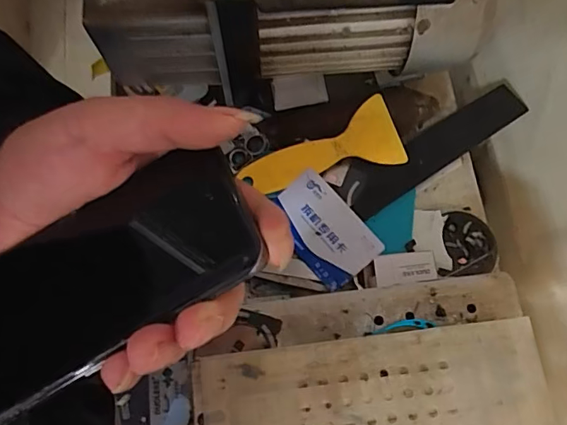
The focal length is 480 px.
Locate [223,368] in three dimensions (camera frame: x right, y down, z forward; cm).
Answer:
(-3.0, 7.7, 23.8)

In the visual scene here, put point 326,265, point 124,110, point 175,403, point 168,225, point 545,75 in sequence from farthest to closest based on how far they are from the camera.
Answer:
point 545,75 → point 326,265 → point 175,403 → point 168,225 → point 124,110

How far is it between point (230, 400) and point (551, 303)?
31.4cm

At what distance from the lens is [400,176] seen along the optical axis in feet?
1.308

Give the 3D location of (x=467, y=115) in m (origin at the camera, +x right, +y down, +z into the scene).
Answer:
(0.163, -0.086, 0.426)

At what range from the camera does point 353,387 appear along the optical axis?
0.236m

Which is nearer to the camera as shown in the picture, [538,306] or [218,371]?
[218,371]

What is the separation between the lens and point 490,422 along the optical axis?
0.233 m

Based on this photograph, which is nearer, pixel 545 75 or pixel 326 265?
pixel 326 265

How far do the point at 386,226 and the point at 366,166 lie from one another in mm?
53

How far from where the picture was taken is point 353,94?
1.339ft

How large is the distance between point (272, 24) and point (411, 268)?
0.201 m

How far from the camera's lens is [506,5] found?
0.443 meters

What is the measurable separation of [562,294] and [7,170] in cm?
41.0

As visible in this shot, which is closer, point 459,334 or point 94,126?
point 94,126

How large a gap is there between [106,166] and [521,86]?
38.3cm

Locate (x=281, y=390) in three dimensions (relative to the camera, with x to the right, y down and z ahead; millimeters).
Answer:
(-1, 87, 236)

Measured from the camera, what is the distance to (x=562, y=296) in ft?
1.319

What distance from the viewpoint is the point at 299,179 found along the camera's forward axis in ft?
1.247

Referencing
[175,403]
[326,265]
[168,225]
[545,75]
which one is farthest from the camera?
[545,75]

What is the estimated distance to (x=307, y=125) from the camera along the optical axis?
15.72 inches

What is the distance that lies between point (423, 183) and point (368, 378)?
0.212 metres

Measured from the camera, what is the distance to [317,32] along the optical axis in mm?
327
